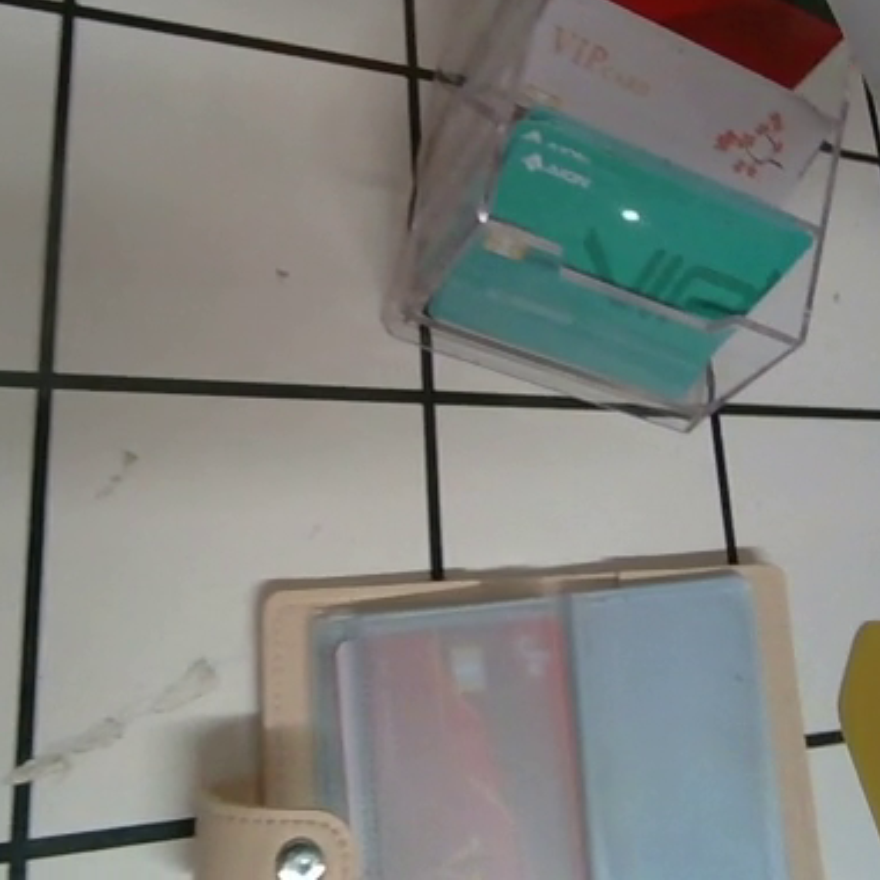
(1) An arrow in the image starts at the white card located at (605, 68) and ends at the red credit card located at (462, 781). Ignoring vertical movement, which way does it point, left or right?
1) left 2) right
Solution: 1
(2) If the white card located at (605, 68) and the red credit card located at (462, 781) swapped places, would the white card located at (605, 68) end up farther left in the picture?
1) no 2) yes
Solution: 2
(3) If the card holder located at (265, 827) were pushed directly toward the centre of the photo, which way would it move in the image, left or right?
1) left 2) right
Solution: 2
